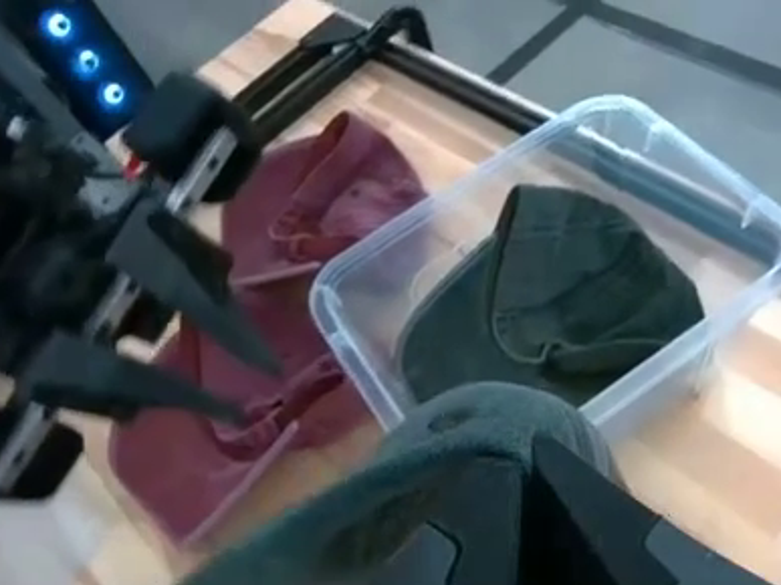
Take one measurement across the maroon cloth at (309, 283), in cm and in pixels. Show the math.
True size ≈ 40.1 cm
Endpoints: (181, 542), (382, 137)
Size in the image = √((382 - 181)² + (542 - 137)²) = 452 px
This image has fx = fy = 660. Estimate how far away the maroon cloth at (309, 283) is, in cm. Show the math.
Distance from the camera = focal length × true size / size in the image = 660 × 40.1 / 452 = 58.6 cm
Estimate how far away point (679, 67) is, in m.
1.934
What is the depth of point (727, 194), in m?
0.395
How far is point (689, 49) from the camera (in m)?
1.962
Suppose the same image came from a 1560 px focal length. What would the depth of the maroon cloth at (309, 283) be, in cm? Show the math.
Distance from the camera = focal length × true size / size in the image = 1560 × 40.1 / 452 = 138.4 cm
